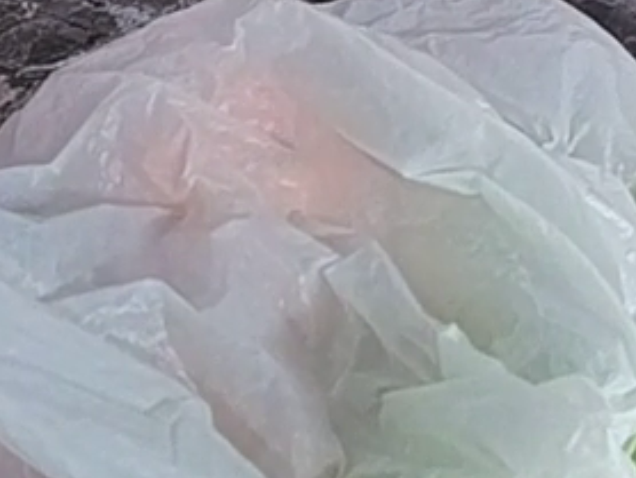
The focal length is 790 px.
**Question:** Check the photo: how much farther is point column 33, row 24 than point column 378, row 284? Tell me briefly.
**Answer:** Something like 10.0 cm.

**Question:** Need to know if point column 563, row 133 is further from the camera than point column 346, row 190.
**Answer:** yes

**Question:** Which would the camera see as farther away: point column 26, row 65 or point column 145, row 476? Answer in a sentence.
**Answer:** My answer is point column 26, row 65.

